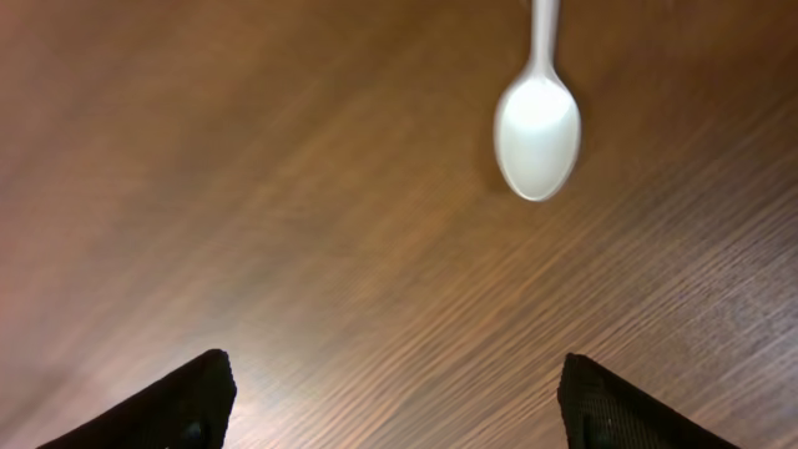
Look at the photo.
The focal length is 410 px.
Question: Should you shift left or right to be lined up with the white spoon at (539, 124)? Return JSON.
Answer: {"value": "right"}

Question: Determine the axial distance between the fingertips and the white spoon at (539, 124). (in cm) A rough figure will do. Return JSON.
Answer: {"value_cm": 12}

